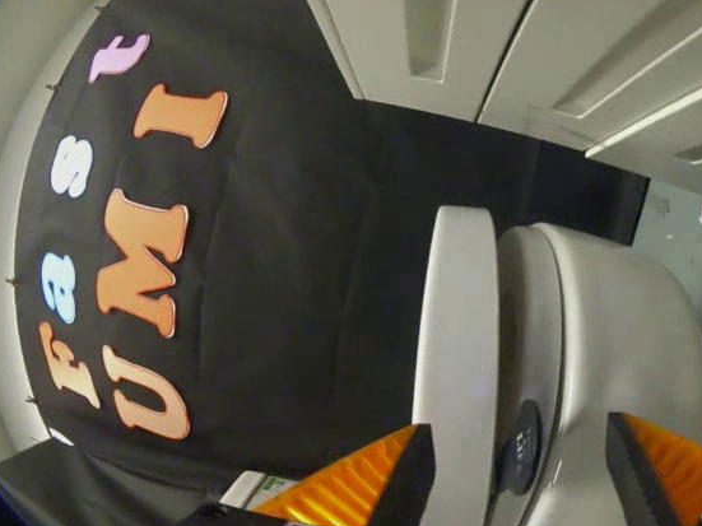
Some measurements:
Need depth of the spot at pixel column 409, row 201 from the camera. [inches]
Approximately 40.2 inches.
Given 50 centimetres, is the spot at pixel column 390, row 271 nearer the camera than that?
No.
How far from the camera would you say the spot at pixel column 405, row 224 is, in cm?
Close to 103.3 centimetres.
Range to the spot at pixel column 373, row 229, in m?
The depth is 1.047 metres.
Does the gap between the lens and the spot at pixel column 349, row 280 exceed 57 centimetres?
Yes.
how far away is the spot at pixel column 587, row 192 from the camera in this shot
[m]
Roughly 0.931 metres.
